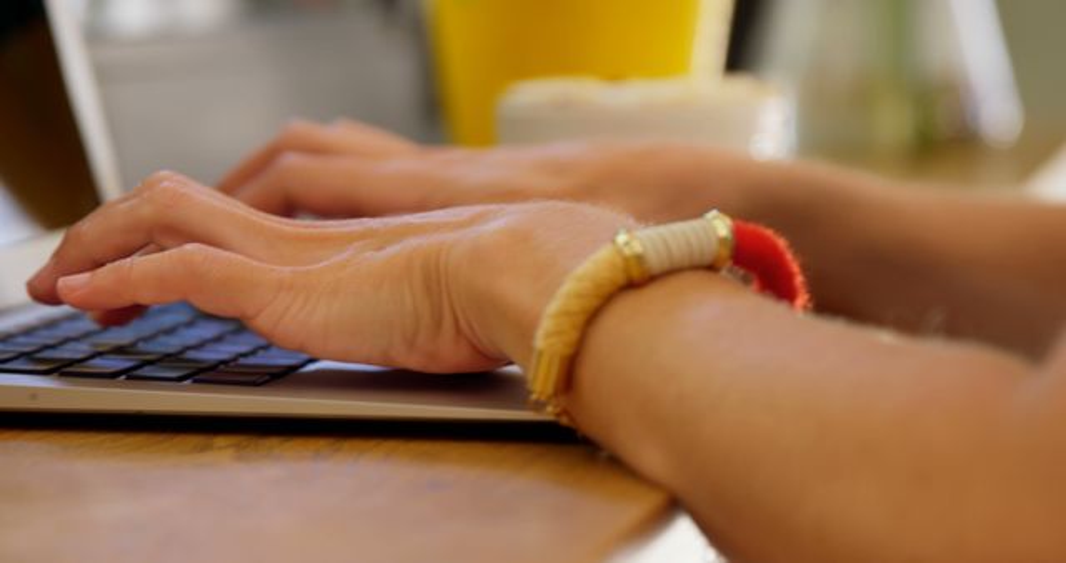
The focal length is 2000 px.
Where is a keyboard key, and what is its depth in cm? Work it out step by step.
Position in the image: (102, 367)
Edges: (60, 372), (142, 363)
Size in the image = √((142 - 60)² + (372 - 363)²) = 82 px
Physical size ≈ 2.1 cm
Distance from the camera = focal length · physical size / size in the image = 2000 · 2.1 / 82 = 51.2 cm
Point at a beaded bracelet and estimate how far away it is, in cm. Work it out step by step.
Position in the image: (645, 267)
Edges: (535, 340), (768, 230)
Size in the image = √((768 - 535)² + (340 - 230)²) = 258 px
Physical size ≈ 6.1 cm
Distance from the camera = focal length · physical size / size in the image = 2000 · 6.1 / 258 = 47.3 cm
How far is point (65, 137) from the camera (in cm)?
71.0
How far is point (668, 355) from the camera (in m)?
0.451
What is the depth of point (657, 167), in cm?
68.6
